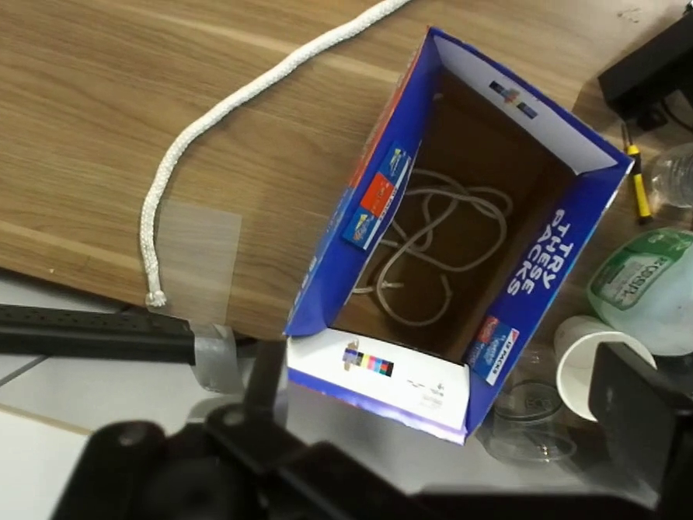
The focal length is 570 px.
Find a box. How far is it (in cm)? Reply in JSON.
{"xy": [471, 125], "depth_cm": 60.1}
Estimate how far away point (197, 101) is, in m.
0.618
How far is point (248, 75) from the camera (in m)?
0.608
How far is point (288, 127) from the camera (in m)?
0.618
